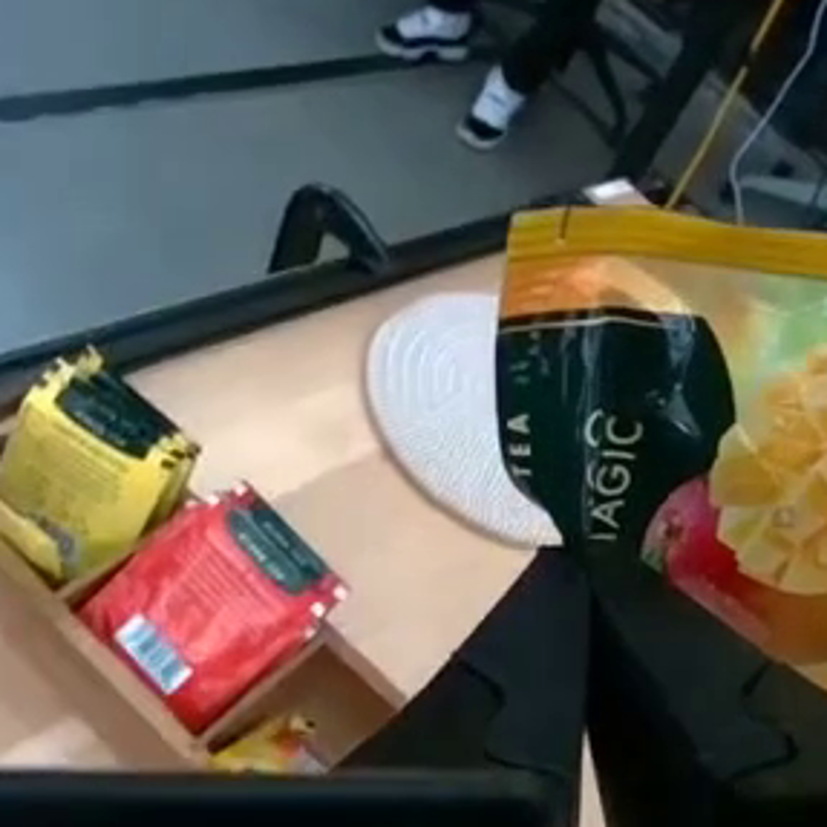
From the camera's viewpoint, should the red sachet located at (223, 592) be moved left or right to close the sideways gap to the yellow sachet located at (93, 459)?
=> left
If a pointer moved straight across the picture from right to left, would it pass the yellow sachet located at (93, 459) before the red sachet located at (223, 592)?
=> no
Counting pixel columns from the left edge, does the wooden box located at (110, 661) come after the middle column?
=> no
